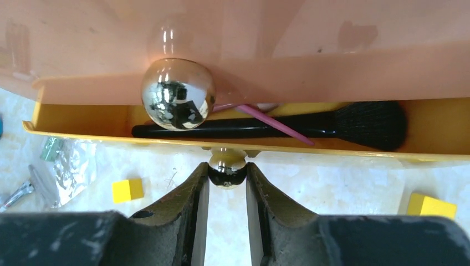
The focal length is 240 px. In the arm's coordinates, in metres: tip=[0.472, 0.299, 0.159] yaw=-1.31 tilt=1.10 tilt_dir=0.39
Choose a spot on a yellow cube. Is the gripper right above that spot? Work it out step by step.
Yellow cube: pixel (128, 188)
Spot straight below the gripper: (228, 167)
Error right in the image ≈ -0.155 m
Error up in the image ≈ -0.015 m
Image right, in the arm's axes = (cos(yaw), sin(yaw)) = (cos(-1.31), sin(-1.31)) = (0.258, -0.966)
Image up, in the arm's axes = (-sin(yaw), cos(yaw)) = (0.966, 0.258)
Move = error right × image right + error up × image up = -0.155 × (0.258, -0.966) + (-0.015) × (0.966, 0.258) = (-0.054, 0.146) m
Target = tip + move = (0.472, 0.299) + (-0.054, 0.146) = (0.418, 0.445) m
Distance to move = √((-0.054)² + 0.146²) = 0.156 m
Lined up (within 0.02 m)? 0.156 ≥ 0.02, so no
